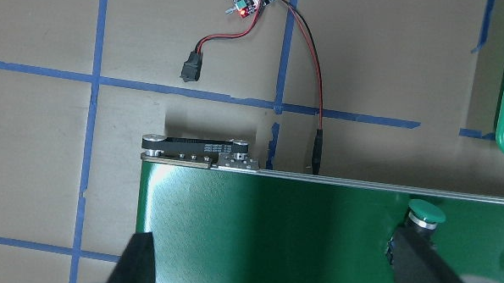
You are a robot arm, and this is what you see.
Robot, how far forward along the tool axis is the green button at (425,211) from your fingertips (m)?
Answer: Approximately 0.254 m.
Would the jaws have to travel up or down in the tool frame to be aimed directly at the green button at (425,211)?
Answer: Down.
